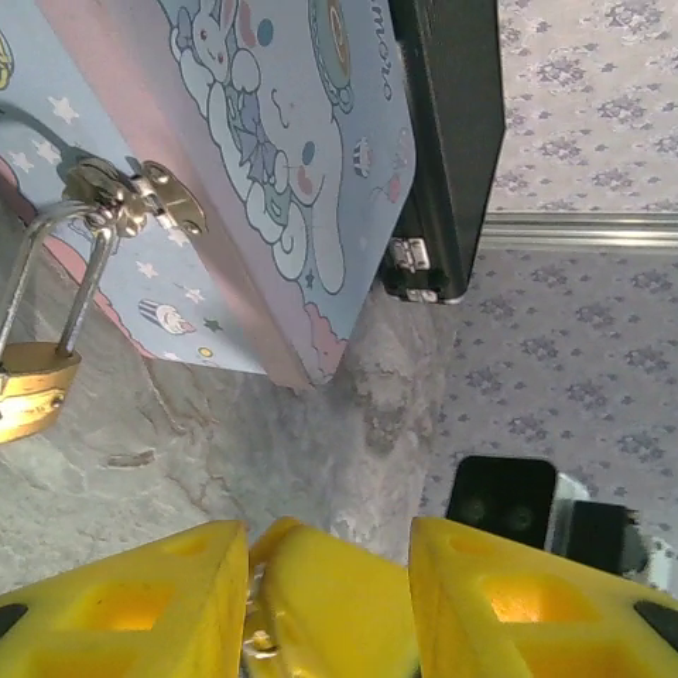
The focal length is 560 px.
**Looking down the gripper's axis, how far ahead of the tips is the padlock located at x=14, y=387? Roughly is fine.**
5 cm

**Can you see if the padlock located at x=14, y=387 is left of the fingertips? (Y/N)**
Y

